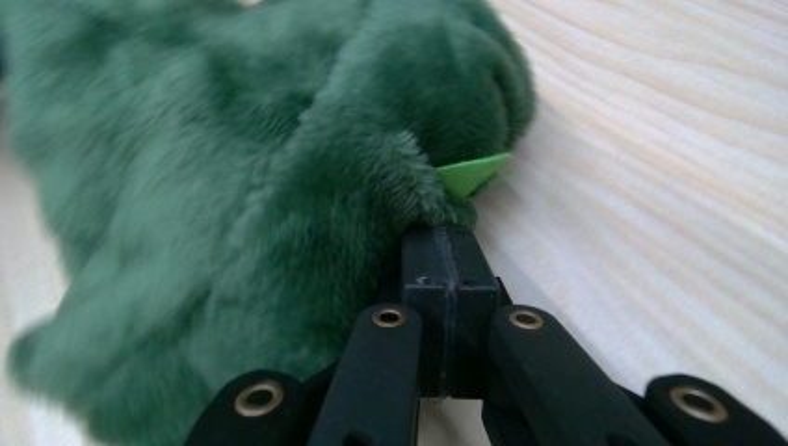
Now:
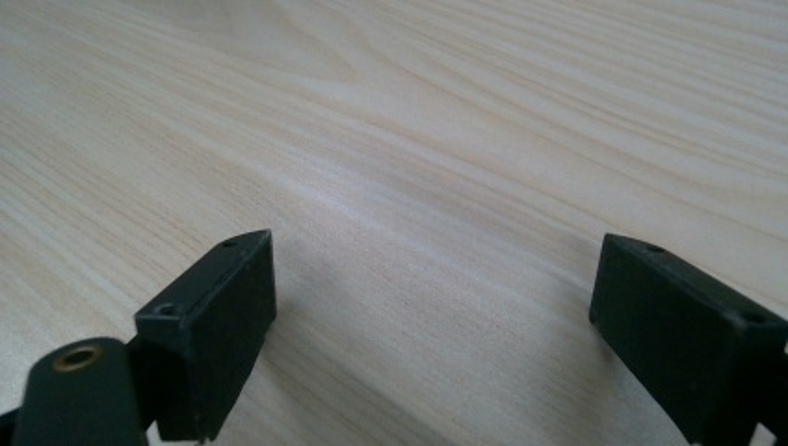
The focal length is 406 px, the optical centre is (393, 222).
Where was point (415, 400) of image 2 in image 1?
out of view
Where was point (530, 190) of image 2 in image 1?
out of view
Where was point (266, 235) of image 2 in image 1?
on the gripper
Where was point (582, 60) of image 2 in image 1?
out of view
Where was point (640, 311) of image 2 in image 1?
on the gripper
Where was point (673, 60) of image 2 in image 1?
out of view
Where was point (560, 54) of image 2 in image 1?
out of view
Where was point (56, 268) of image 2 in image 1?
out of view
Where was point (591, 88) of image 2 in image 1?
out of view
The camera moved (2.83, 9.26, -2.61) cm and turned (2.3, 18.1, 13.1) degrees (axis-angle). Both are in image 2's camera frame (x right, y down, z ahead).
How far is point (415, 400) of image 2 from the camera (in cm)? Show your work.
In image 1: out of view, so can't triangulate
Depth by eye ≈ 9.3 cm
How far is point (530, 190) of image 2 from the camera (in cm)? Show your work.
In image 1: out of view, so can't triangulate
Depth by eye ≈ 12.1 cm
